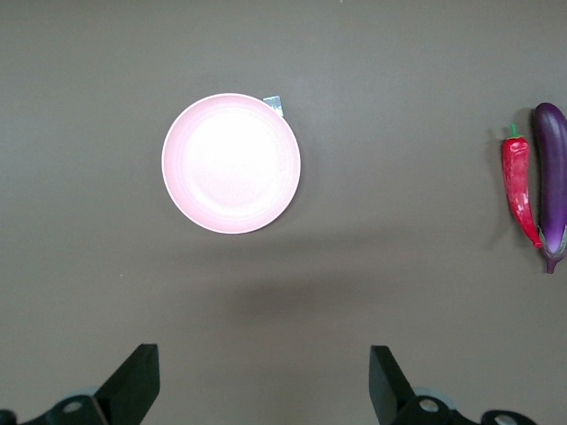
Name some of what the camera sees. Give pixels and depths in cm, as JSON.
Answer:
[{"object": "pink plate", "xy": [231, 164], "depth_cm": 52.5}]

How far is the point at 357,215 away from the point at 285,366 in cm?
26.8

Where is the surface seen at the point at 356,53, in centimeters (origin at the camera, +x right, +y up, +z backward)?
(10.5, 22.7, -50.9)

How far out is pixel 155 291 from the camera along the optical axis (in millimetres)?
559

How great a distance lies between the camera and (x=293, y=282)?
1.811 ft

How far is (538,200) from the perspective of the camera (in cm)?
53.0

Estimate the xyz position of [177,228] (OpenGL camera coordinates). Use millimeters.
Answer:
(-162, -25, -546)

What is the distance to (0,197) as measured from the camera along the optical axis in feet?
1.79

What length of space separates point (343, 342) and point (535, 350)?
1.008 ft

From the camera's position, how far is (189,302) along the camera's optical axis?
1.836 feet

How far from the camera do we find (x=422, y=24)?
1.647 feet

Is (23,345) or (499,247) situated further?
(23,345)

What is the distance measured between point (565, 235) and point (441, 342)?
24.0cm

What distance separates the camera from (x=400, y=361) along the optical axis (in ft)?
1.85

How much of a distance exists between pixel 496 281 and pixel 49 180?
0.70 meters

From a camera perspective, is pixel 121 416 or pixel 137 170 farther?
pixel 137 170

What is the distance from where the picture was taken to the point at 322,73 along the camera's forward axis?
514 mm
